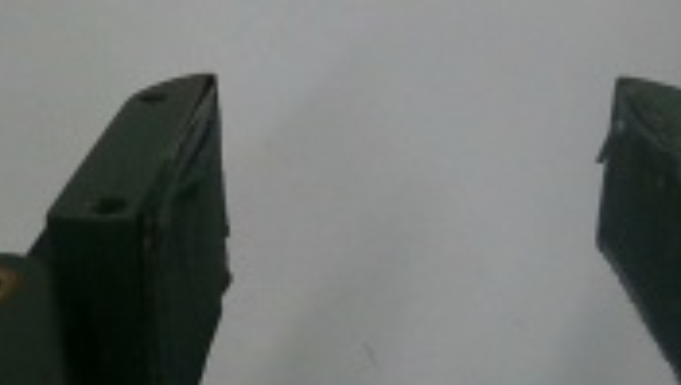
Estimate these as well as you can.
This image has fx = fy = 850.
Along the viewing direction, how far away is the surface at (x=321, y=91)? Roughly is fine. By my estimate, the surface at (x=321, y=91) is 18 cm from the camera.
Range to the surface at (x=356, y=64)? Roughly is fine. The distance from the camera to the surface at (x=356, y=64) is 19 cm.
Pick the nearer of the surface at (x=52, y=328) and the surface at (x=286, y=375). Comparing the surface at (x=52, y=328) and the surface at (x=286, y=375), the smaller distance from the camera belongs to the surface at (x=52, y=328).
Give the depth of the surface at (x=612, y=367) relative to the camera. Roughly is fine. The image puts the surface at (x=612, y=367) at a depth of 17 cm.
